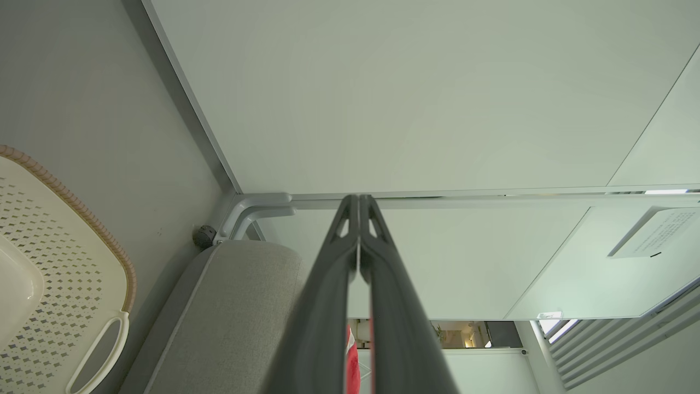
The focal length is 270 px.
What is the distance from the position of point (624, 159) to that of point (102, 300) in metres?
1.185

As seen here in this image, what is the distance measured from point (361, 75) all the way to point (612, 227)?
3.352 feet

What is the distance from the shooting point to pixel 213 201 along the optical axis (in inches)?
33.04

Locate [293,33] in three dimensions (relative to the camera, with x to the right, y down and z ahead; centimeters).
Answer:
(-11.5, -31.6, 53.9)

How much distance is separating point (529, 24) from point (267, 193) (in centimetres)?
78.9

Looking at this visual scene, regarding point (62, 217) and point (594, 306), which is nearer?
point (62, 217)

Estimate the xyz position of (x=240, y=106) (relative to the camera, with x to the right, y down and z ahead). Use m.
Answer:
(-0.271, -0.204, 0.659)

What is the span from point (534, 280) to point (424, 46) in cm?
114.5

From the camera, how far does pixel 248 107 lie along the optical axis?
2.166ft

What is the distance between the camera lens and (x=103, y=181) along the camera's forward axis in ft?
1.607

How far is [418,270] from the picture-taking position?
1147 millimetres

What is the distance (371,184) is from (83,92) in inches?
26.45

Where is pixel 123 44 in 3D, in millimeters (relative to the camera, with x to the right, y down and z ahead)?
(-469, -300, 531)

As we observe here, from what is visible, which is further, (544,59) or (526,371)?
(526,371)

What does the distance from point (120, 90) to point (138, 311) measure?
0.465m

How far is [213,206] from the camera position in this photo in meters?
0.838

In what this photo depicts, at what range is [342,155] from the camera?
751 millimetres

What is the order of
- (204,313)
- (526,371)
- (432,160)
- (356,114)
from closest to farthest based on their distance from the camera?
1. (204,313)
2. (356,114)
3. (432,160)
4. (526,371)

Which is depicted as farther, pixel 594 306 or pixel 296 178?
pixel 594 306

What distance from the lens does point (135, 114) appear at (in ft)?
1.850

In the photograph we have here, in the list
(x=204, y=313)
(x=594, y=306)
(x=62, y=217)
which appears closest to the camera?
(x=62, y=217)

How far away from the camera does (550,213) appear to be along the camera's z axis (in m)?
0.872

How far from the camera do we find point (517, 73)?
568 millimetres
